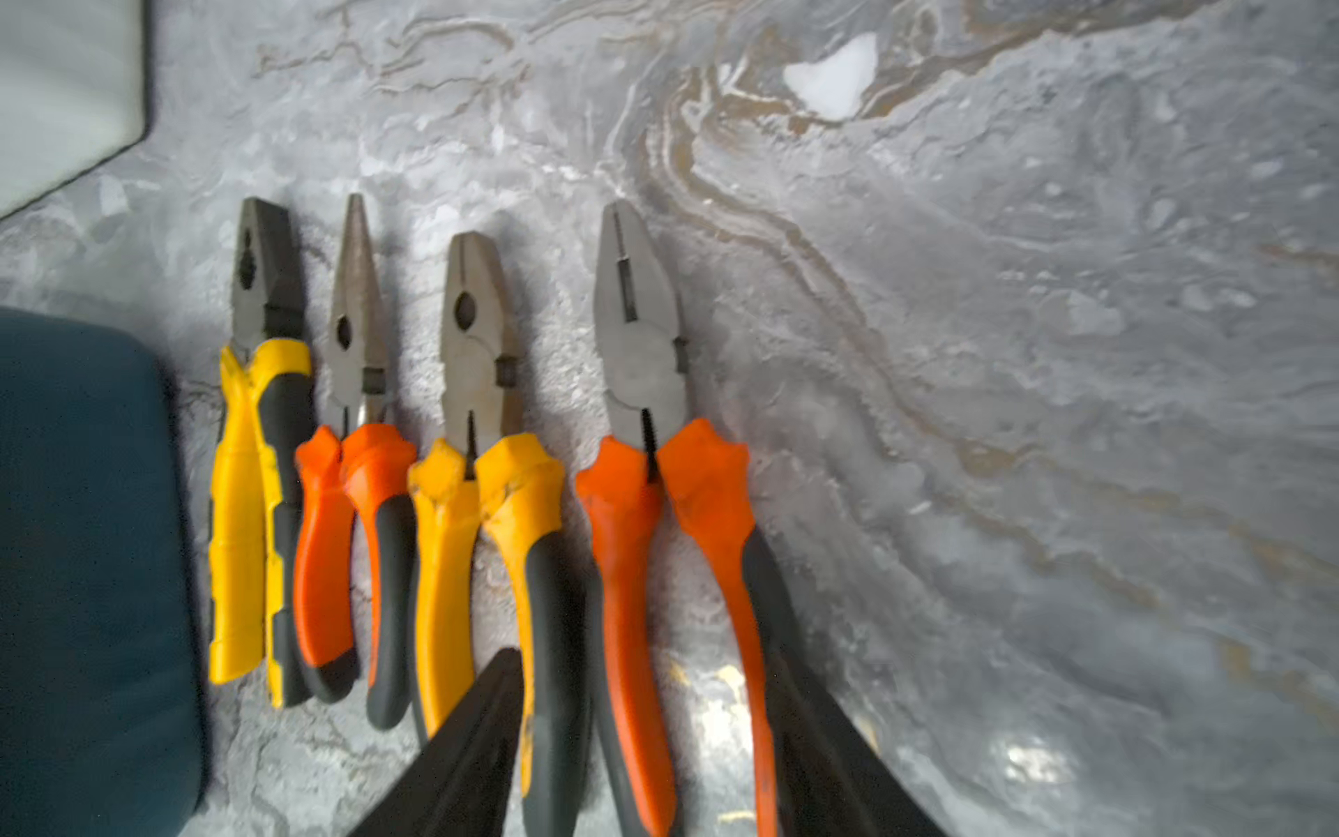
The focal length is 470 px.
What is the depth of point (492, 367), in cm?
13.5
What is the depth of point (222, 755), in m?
0.202
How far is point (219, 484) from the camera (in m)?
0.180
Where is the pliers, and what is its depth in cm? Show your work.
Location: (351, 472)
Opposite edges: (296, 460), (412, 462)
Apparent span = √((412 - 296)² + (462 - 460)²) = 116 px
Physical span ≈ 3.7 cm
Depth = focal length · physical span / apparent span = 470 · 3.7 / 116 = 15.0 cm
